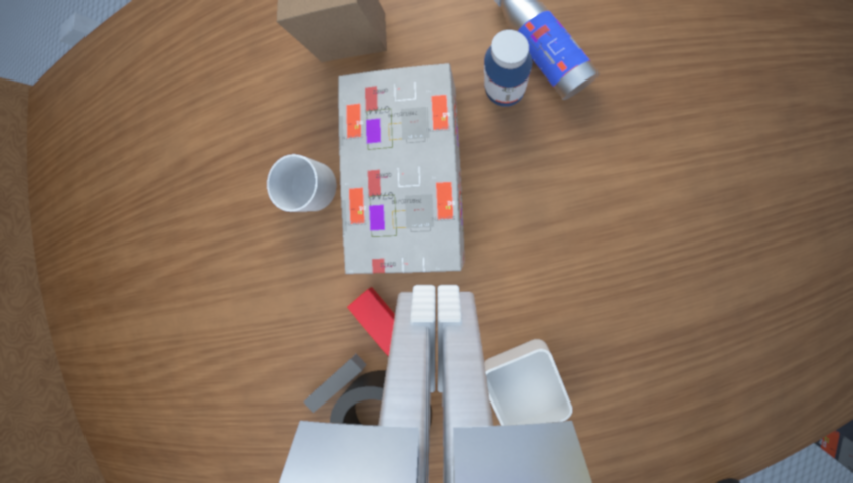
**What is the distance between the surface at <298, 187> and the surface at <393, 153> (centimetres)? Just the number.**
14

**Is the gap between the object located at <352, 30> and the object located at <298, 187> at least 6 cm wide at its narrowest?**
yep

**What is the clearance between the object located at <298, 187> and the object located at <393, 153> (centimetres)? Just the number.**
3

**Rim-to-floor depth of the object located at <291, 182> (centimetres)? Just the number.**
5

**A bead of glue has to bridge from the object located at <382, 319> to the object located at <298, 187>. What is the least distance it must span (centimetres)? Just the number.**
10

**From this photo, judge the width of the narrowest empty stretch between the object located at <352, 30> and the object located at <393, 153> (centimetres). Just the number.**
5

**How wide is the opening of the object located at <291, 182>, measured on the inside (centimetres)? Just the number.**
5

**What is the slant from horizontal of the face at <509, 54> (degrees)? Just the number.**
0

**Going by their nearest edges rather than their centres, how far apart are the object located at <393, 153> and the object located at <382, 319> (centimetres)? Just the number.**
2

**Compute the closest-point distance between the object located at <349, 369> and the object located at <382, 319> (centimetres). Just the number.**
3

